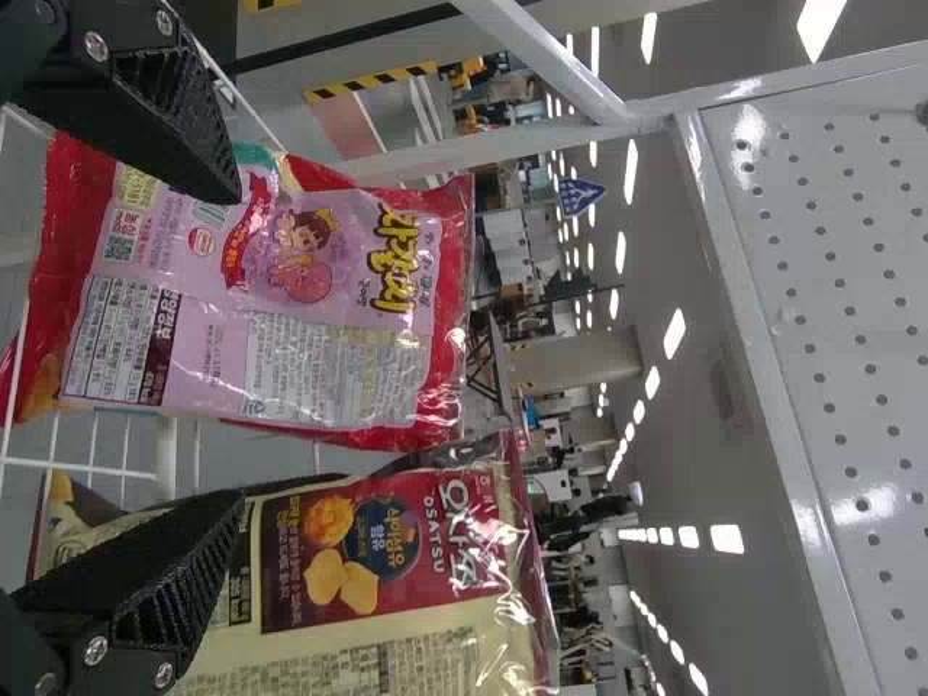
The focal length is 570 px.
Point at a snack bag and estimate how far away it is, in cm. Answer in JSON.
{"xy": [300, 308], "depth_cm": 31.2}
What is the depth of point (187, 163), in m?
0.134
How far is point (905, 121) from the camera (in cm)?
31.8
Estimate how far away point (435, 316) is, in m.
0.338
